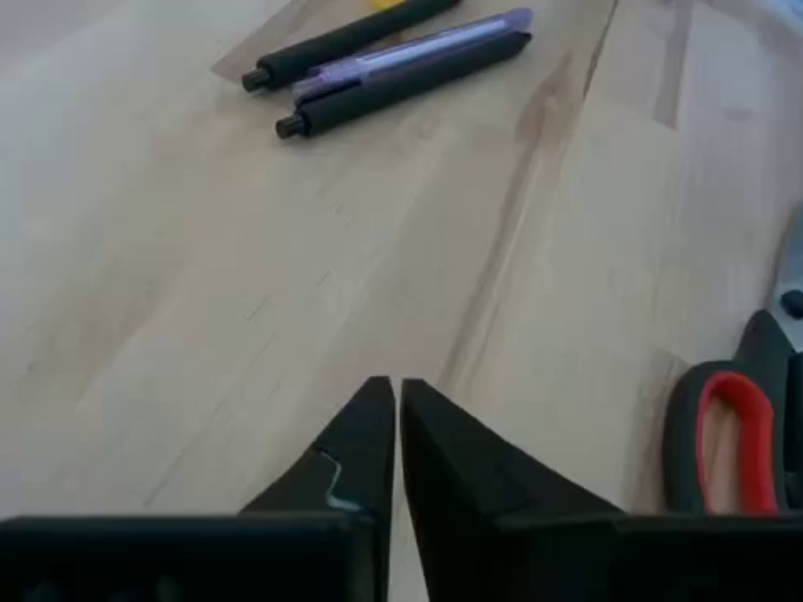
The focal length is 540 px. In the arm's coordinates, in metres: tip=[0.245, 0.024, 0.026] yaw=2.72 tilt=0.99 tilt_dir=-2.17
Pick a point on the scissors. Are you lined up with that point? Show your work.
Scissors: pixel (768, 417)
Spot straight below the gripper: (354, 456)
Error right in the picture ≈ 0.122 m
Error up in the picture ≈ 0.016 m
Picture right, in the arm's axes = (cos(yaw), sin(yaw)) = (cos(2.72), sin(2.72)) = (-0.912, 0.409)
Picture up, in the arm's axes = (-sin(yaw), cos(yaw)) = (-0.409, -0.912)
Move = error right × picture right + error up × picture up = 0.122 × (-0.912, 0.409) + 0.016 × (-0.409, -0.912) = (-0.118, 0.035) m
New position = tip + move = (0.245, 0.024) + (-0.118, 0.035) = (0.127, 0.059) m
Length of the move = √((-0.118)² + 0.035²) = 0.123 m
Lined up (within 0.02 m)? 0.123 ≥ 0.02, so no
